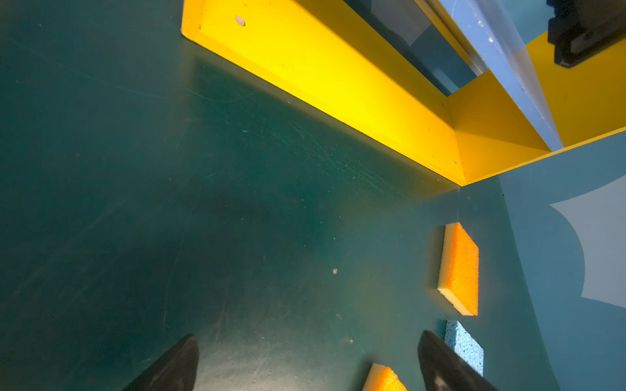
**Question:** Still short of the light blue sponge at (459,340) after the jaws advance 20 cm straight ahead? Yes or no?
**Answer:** No

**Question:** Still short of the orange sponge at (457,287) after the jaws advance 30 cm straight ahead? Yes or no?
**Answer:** No

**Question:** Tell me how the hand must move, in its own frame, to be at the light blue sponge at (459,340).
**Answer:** You'd move 19.8 cm to the right, 17.3 cm down and 12.2 cm forward.

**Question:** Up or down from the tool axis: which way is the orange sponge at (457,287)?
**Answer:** To aim directly at the orange sponge at (457,287), the end effector must shift, in its own frame, down.

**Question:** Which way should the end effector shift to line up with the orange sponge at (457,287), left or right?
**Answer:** Right, as far as I can tell.

